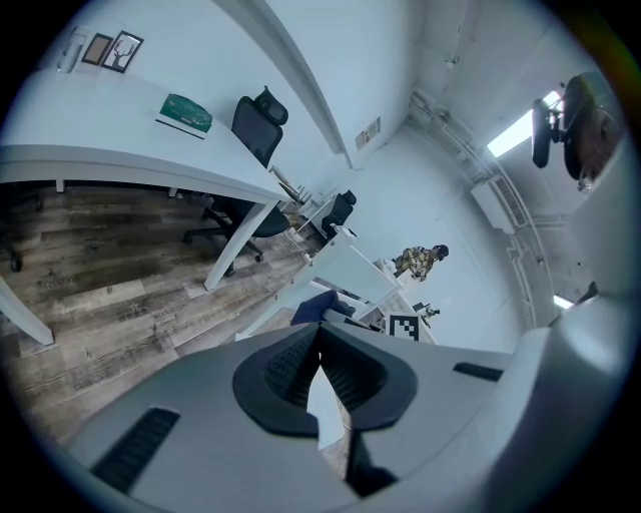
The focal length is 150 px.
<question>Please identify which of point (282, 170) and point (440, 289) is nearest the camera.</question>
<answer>point (282, 170)</answer>
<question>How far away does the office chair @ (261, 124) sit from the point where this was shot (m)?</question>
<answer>approximately 0.8m</answer>
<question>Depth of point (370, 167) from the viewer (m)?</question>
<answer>approximately 2.6m</answer>
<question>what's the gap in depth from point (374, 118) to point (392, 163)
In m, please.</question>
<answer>approximately 0.8m</answer>
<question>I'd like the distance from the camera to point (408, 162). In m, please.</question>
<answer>approximately 2.3m</answer>
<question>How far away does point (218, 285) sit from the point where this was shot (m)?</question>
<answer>approximately 0.9m</answer>
